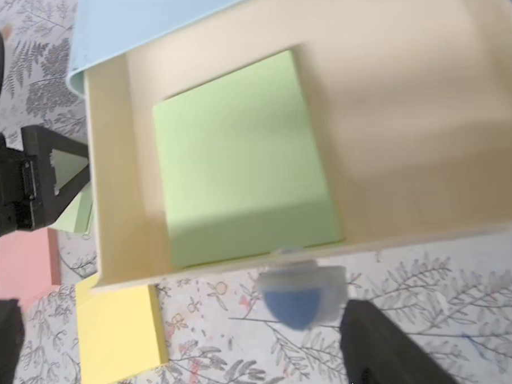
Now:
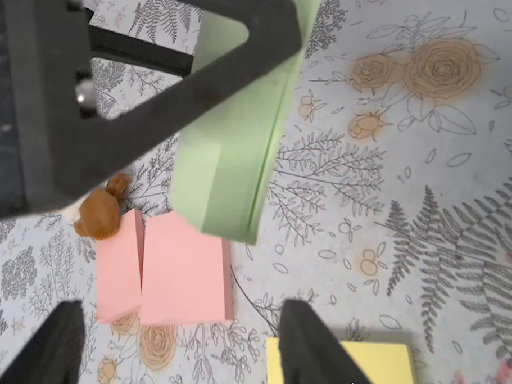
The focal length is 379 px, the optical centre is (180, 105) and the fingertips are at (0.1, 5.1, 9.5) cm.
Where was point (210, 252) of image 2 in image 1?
[41, 242]
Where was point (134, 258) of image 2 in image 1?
out of view
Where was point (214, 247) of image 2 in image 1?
[43, 236]
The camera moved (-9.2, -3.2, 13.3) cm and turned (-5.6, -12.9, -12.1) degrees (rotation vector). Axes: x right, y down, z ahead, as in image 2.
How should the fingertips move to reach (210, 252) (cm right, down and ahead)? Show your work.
Match in image 1: (41, 242)
Lens distortion: small
Corrected for the turn = (41, 242) rotated by (5.6, 12.9, 12.1) degrees = (114, 174)
Shift in x = 114 - 210 = -96 px
Pixels from centre = 114 - 180 = -66 px
Depth = (focal length · move right - pixels from centre · move ahead) / shift = (379 · (-9.2) - (-66) · 13.3) / (-96) = (-3486.8 - (-877.8)) / (-96) = -2609 / (-96) = 27.2 cm
Right of the camera ≈ 2.1 cm
Down from the camera ≈ 9.8 cm
Offset = (right, down, depth) - fingertips = (2.1, 9.8, 27.2) - (0.1, 5.1, 9.5) = (2.0, 4.7, 17.7) cm
Between the fingers? no
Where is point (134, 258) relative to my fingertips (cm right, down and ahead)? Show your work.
Match in image 1: out of view, so can't triangulate
Depth ≈ 32.3 cm
Right of the camera ≈ -4.0 cm
Down from the camera ≈ 12.2 cm
Offset = (right, down, depth) - fingertips = (-4.0, 12.2, 32.3) - (0.1, 5.1, 9.5) = (-4.1, 7.1, 22.8) cm
Between the fingers? no
